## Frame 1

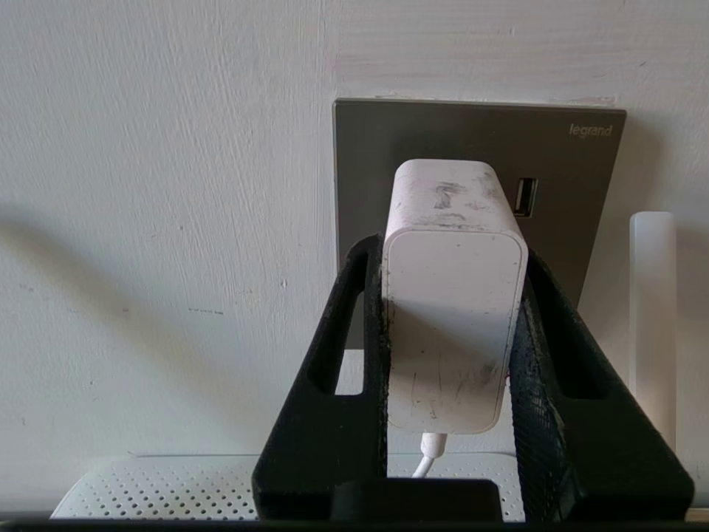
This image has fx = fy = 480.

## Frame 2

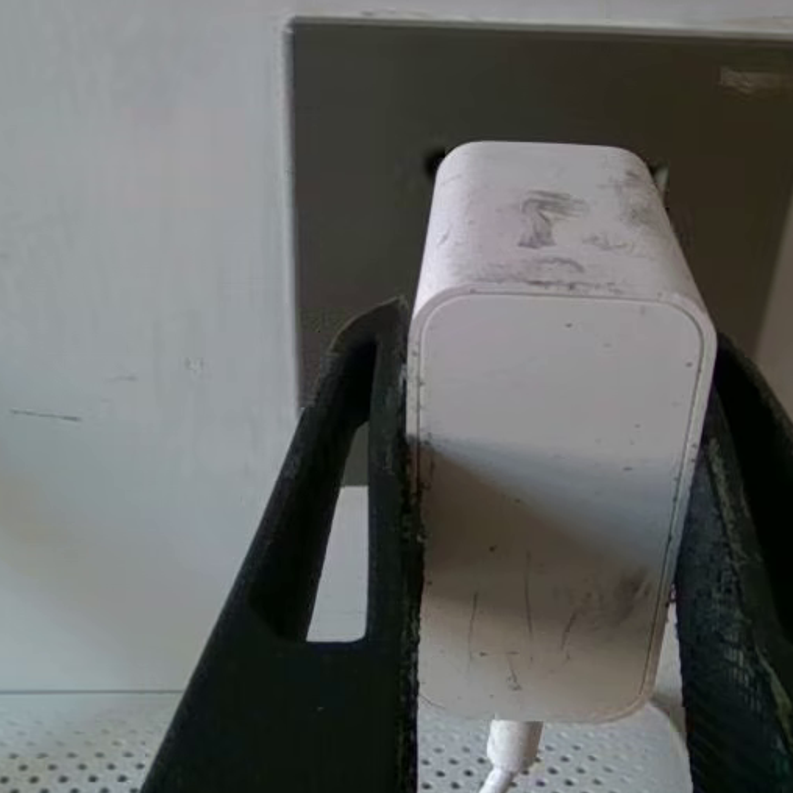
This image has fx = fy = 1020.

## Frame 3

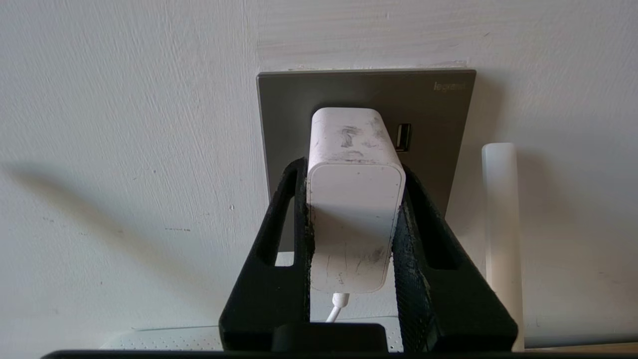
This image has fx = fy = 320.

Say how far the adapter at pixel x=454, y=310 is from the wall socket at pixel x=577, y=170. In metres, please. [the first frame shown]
0.074 m
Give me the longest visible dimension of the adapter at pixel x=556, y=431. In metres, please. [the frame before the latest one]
0.069 m
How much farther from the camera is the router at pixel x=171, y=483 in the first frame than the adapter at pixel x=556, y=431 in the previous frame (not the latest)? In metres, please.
0.108 m
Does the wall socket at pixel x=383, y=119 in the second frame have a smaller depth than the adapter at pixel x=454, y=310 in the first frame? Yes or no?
No
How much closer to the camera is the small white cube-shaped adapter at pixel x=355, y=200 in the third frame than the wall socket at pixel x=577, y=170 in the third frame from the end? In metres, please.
0.047 m
